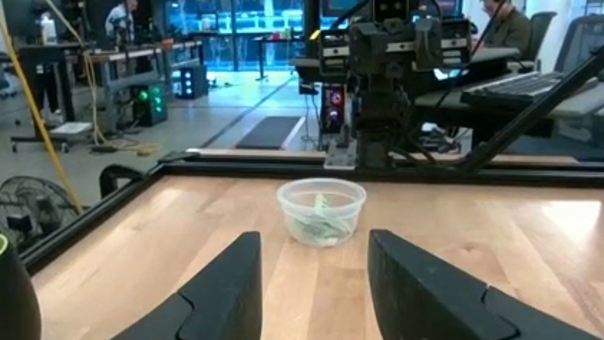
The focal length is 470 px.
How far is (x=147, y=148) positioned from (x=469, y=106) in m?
3.599

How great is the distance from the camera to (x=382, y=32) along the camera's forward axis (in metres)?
0.583

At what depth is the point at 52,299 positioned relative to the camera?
43.9 cm

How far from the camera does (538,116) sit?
718 mm

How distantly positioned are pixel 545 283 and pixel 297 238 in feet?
0.856

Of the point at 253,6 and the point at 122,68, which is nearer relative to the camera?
the point at 122,68

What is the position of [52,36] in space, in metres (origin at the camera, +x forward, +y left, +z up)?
(4.351, 2.453, 1.310)

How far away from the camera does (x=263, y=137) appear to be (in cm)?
423.2

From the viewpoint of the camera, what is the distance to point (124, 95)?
16.617 ft

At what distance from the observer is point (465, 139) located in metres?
1.145

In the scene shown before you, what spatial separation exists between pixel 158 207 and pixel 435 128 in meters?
0.734

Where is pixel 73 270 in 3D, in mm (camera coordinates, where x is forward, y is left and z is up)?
(495, 252, -111)

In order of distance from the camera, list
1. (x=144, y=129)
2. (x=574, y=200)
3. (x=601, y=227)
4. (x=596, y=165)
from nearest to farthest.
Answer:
(x=601, y=227), (x=574, y=200), (x=596, y=165), (x=144, y=129)

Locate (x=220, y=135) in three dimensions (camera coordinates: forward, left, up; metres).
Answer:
(4.498, 0.808, 0.338)

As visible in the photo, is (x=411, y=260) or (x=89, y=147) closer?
(x=411, y=260)

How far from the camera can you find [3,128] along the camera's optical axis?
505.1 cm

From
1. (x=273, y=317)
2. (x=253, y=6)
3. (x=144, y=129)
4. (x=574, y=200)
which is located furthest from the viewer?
(x=253, y=6)

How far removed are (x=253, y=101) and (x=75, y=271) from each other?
518.1cm

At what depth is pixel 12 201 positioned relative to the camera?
1807 mm

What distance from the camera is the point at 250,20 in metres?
5.663

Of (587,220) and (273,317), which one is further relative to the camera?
(587,220)

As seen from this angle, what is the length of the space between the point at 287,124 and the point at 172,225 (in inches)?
163.05

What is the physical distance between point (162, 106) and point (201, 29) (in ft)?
3.993
